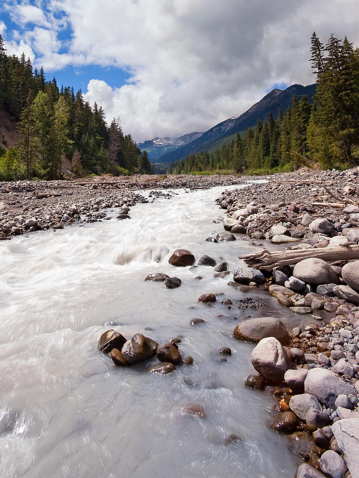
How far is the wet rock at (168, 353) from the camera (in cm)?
345.3
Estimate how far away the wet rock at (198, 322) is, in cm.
436.7
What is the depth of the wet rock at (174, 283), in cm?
580.5
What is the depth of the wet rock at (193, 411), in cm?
276.6
